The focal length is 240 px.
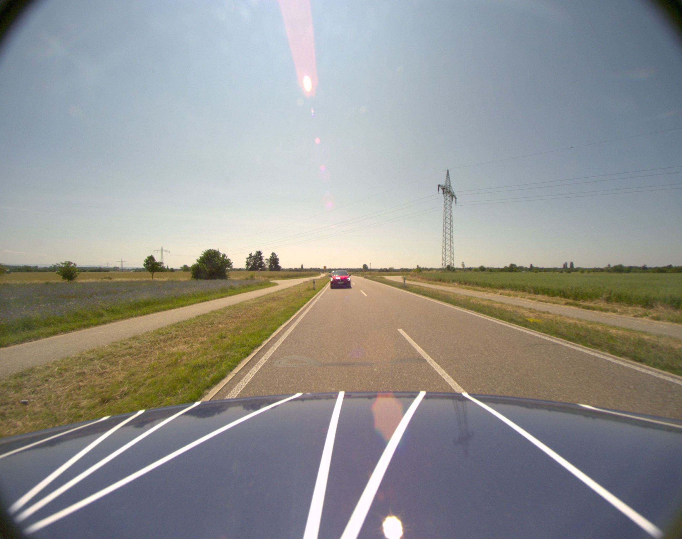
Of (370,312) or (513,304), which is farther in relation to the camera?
(513,304)

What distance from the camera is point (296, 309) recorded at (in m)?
10.4

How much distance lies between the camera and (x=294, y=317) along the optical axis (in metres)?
8.80

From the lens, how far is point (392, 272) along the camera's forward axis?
68.7 metres

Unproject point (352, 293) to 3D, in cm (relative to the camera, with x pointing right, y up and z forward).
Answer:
(68, -150, 1670)

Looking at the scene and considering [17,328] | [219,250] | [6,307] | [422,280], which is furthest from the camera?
[219,250]

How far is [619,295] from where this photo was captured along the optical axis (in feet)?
33.9

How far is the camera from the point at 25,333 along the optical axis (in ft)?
22.6

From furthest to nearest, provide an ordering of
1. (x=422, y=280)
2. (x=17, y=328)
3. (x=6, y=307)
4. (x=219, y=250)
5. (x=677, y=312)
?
(x=219, y=250) > (x=422, y=280) > (x=6, y=307) > (x=677, y=312) > (x=17, y=328)

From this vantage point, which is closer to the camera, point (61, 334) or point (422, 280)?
point (61, 334)

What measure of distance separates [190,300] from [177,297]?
2.35ft

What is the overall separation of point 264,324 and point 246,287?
1744 centimetres

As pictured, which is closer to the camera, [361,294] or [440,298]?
[440,298]

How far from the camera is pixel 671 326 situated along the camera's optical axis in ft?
24.0

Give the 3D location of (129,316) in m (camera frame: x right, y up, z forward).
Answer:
(-8.63, -1.81, 9.71)

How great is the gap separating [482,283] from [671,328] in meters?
13.1

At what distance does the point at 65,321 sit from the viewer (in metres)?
8.11

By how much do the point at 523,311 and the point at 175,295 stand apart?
17.5 m

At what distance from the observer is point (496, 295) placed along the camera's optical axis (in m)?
15.5

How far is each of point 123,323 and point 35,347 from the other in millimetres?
2804

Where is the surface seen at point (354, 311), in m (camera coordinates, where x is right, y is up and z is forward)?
(0.48, -1.57, 9.48)

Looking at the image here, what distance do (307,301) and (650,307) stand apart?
46.7 feet

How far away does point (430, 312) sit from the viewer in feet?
29.0
